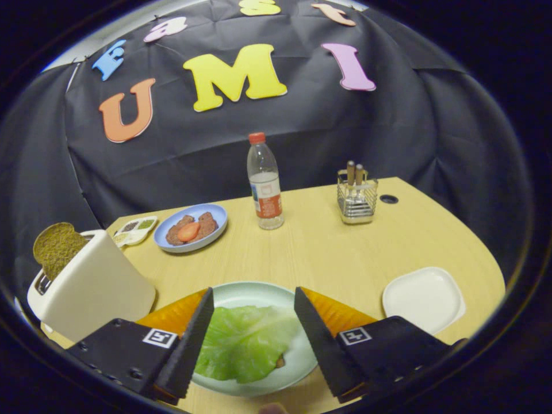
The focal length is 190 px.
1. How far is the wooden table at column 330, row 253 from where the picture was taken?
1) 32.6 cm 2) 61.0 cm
1
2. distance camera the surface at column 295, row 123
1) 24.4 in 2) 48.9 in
1
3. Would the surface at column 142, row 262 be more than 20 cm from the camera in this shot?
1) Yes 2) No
1
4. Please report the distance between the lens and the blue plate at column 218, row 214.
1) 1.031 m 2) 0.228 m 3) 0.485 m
3
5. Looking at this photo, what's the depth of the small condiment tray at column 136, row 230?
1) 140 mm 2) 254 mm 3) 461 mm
3
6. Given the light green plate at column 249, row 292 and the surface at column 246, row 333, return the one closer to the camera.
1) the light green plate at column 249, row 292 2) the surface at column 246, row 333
2
